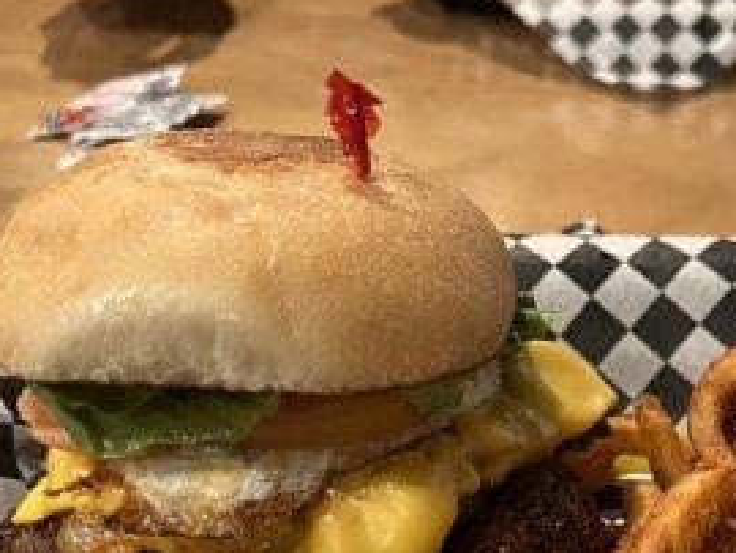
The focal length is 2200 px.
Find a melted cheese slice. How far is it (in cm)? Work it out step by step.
Position in the image: (382, 494)
Endpoints: (17, 521), (606, 412)
Size in the image = √((606 - 17)² + (521 - 412)²) = 599 px
Actual size ≈ 11.8 cm
Depth = focal length · actual size / size in the image = 2200 · 11.8 / 599 = 43.3 cm
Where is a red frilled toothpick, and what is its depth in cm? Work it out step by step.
Position in the image: (353, 118)
Endpoints: (339, 69), (366, 178)
Size in the image = √((366 - 339)² + (178 - 69)²) = 112 px
Actual size ≈ 2.2 cm
Depth = focal length · actual size / size in the image = 2200 · 2.2 / 112 = 43.2 cm
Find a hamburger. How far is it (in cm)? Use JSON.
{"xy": [273, 437], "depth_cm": 42.6}
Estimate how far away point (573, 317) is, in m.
0.55
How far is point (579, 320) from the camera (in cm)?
54.5
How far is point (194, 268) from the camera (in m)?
0.41
